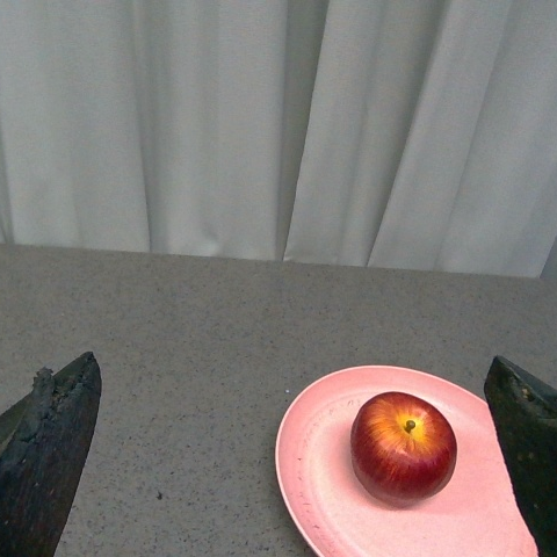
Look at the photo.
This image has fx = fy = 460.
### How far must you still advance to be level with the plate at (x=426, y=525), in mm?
137 mm.

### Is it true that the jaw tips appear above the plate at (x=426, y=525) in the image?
Yes.

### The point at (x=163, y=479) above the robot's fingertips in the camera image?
No.

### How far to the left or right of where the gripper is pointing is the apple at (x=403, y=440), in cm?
10.6 cm right.

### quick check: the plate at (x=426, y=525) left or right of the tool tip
Right.

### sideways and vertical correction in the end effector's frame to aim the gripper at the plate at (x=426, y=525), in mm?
130 mm right, then 272 mm down.

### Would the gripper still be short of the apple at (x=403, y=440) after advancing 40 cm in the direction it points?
No.

